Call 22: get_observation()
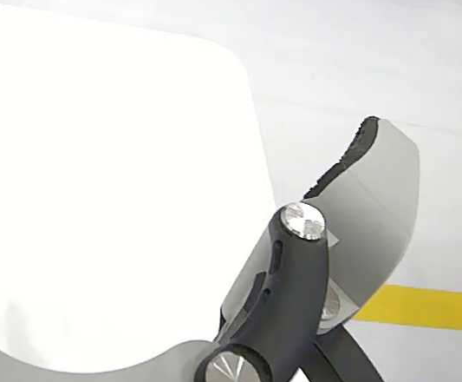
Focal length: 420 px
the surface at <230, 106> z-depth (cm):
39.7
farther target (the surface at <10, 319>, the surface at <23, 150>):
surface at <23, 150>
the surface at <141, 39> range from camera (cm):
40.8
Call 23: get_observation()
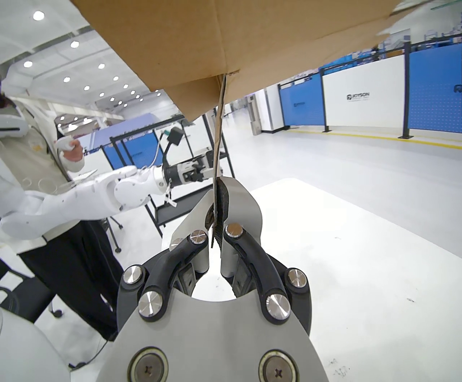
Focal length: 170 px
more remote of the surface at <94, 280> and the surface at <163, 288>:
surface at <94, 280>
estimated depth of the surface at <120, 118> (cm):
473.3
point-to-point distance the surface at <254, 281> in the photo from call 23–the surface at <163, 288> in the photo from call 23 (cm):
3.4
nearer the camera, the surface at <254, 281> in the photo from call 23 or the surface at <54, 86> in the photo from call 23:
surface at <254, 281> in the photo from call 23
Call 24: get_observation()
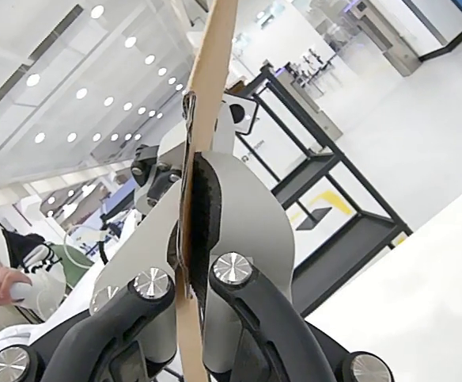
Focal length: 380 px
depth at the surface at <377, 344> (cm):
47.8
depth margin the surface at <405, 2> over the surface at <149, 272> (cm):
353.4
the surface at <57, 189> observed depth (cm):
514.6
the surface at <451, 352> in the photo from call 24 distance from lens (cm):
39.0
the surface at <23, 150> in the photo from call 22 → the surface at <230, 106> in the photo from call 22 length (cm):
19.3
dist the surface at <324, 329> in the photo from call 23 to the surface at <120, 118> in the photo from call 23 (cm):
573.6
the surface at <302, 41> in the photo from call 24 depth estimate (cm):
500.1
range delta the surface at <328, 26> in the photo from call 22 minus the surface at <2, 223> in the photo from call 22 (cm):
163.9
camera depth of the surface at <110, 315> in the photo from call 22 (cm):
26.8
